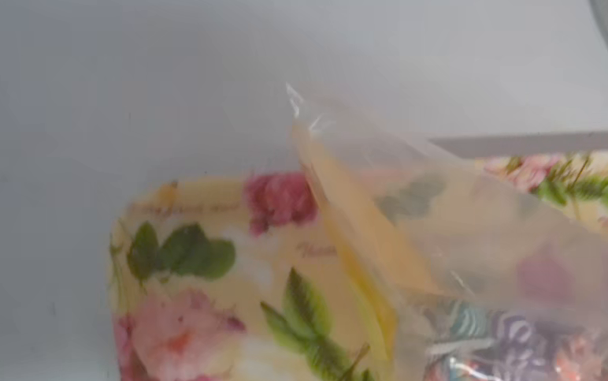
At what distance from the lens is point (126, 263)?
0.196 metres

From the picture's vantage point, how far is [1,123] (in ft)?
0.716

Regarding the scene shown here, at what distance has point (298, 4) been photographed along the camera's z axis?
0.248m

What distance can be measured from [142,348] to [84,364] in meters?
0.023

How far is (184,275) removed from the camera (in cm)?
20.3

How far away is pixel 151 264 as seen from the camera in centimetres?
20.0

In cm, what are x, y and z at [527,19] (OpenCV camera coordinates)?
(11.5, -8.2, 26.5)

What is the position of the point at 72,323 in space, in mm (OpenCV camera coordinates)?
(-77, 45, 203)

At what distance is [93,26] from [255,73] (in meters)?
0.059

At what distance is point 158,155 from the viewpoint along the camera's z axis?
0.221 m

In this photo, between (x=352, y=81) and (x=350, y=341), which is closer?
(x=350, y=341)

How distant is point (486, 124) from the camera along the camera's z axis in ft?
0.803

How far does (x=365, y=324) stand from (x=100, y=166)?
0.366 feet

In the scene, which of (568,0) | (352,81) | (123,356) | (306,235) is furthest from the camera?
(568,0)

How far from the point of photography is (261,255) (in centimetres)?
20.9

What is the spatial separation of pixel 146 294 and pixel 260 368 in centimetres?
4.6

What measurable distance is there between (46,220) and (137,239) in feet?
0.112

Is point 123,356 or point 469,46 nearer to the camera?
point 123,356

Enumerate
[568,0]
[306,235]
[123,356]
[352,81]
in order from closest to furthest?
1. [123,356]
2. [306,235]
3. [352,81]
4. [568,0]

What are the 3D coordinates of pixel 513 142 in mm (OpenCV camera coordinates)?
(100, -21, 240)

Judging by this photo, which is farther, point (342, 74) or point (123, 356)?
point (342, 74)

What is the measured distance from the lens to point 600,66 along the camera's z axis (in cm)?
26.1

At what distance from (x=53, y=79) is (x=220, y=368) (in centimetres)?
11.6
